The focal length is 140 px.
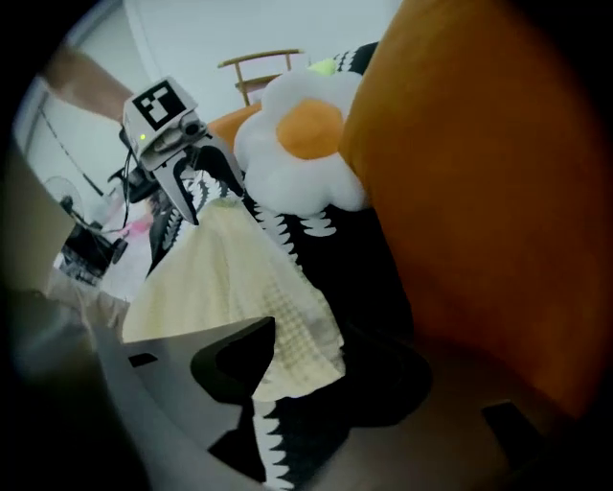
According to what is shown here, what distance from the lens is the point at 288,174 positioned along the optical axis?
0.718 feet

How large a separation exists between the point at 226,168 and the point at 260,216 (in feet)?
0.32

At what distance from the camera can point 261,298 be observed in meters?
0.15

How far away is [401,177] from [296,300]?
14.0 centimetres

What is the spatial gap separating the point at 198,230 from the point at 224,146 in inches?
6.53

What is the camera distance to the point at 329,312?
0.14 meters

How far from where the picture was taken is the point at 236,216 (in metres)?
0.24

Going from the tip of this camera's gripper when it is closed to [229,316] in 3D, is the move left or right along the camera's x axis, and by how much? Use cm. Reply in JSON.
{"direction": "left", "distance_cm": 7.8}

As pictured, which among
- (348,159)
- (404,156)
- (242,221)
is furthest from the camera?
(242,221)

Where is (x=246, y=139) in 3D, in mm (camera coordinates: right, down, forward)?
(-135, -230, 259)

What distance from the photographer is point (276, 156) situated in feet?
0.77

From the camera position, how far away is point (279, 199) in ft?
0.73

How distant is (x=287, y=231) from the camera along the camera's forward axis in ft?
0.70

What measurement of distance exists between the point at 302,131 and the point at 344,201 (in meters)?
0.15

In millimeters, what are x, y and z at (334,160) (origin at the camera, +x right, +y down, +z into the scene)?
(39, -131, 204)

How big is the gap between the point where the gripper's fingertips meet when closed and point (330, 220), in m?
0.14

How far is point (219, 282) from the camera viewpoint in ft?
0.60

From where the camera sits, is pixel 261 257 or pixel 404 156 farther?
pixel 261 257

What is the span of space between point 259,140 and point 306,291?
309mm

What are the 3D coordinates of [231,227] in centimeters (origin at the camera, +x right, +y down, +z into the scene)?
(-13.0, -3.0, 22.5)

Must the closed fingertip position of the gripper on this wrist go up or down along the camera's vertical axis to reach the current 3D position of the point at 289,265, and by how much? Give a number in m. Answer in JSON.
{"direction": "up", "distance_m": 0.031}

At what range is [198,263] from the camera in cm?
21.0

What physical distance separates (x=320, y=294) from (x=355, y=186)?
0.490ft

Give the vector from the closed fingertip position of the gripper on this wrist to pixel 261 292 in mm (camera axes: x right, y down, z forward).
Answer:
(-46, -2, 46)

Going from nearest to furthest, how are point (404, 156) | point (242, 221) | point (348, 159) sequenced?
point (404, 156), point (348, 159), point (242, 221)

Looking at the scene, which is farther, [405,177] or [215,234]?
[215,234]
